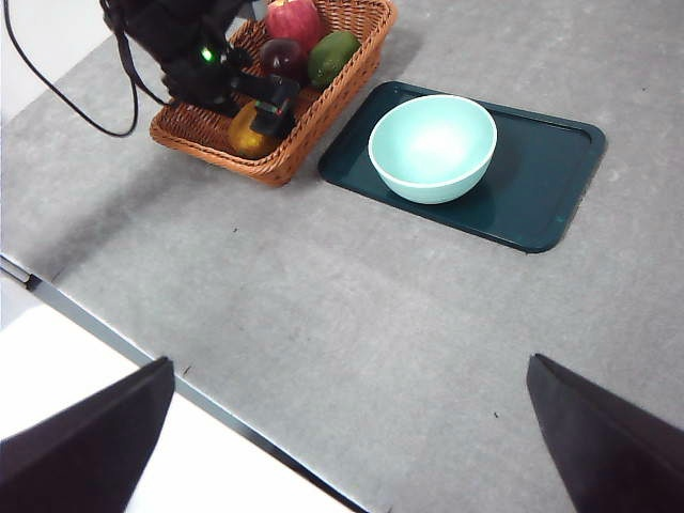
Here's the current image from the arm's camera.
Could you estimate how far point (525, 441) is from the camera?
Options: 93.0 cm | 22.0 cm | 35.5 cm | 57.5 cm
35.5 cm
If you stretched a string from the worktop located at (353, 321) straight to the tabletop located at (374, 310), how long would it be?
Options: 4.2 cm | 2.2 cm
2.2 cm
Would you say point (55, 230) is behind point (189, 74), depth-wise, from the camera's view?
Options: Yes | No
Yes
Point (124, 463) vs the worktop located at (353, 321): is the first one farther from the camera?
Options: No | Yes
No
